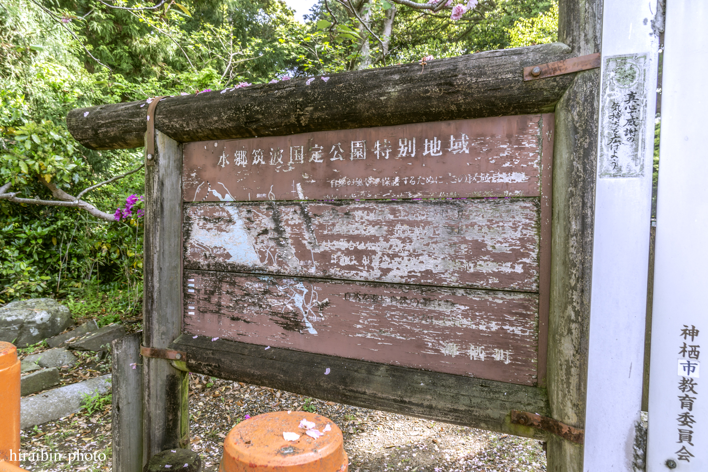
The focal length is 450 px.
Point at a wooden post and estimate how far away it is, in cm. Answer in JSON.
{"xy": [162, 300], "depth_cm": 162.7}
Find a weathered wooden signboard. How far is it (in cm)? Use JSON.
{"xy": [373, 242], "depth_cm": 137.6}
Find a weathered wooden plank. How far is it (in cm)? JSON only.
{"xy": [339, 100], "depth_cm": 135.9}
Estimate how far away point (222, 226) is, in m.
1.60
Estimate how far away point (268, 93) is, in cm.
145.9
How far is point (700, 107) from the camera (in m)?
1.01
